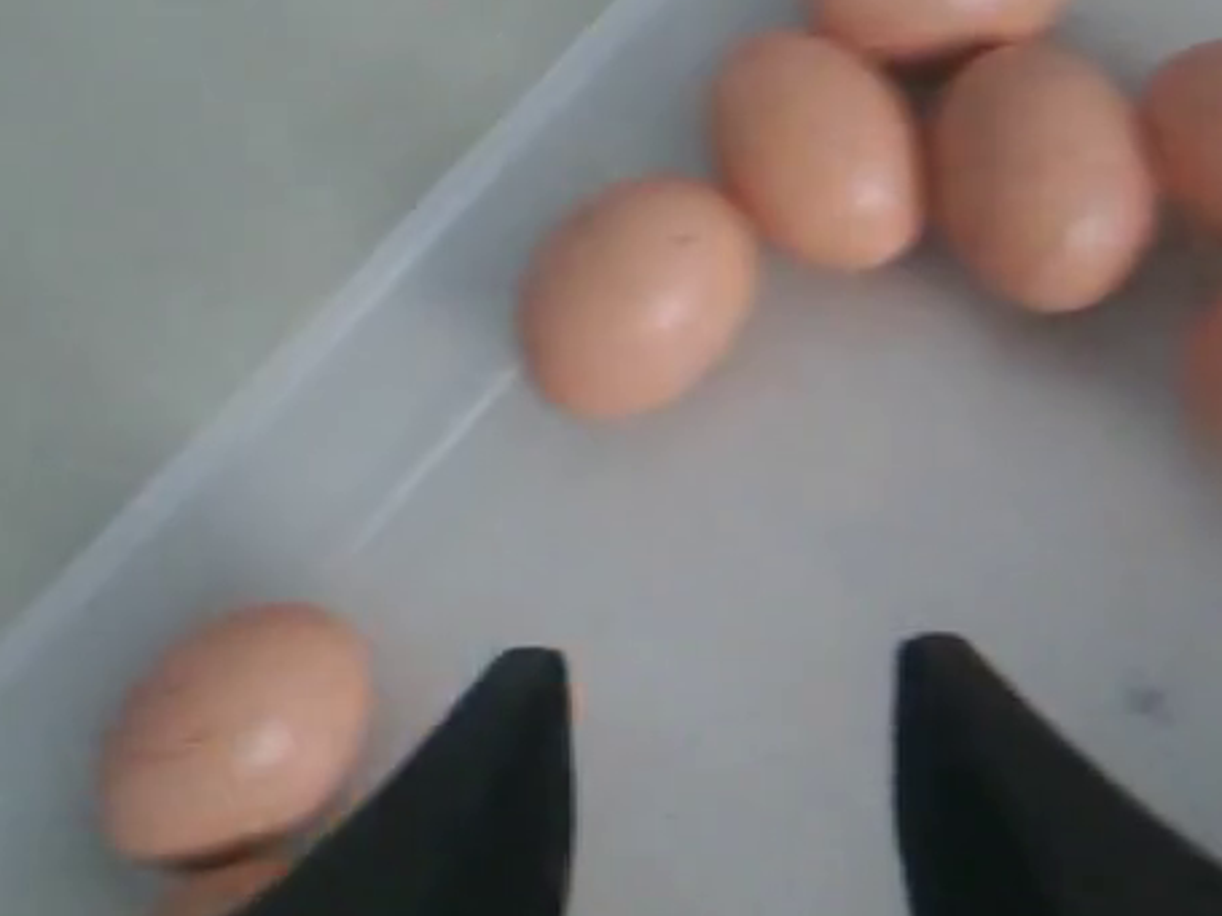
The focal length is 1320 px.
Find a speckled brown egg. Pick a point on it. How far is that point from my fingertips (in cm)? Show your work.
Where the fingertips would meet: pixel (730, 744), depth ~ 12.0 cm
Speckled brown egg: pixel (237, 740), depth ~ 24.2 cm
Ahead = object depth - fingertip depth = 24.2 - 12.0 = 12.2 cm
Right of the fingertips ~ -8.8 cm
Down from the fingertips ~ 3.3 cm
Total distance = sqrt(ahead**2 + right**2 + down**2) = sqrt(12.2**2 + (-8.8)**2 + 3.3**2) = 15.4 cm
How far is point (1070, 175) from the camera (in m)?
0.25
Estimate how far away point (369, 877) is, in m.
0.08
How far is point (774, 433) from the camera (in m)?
0.29
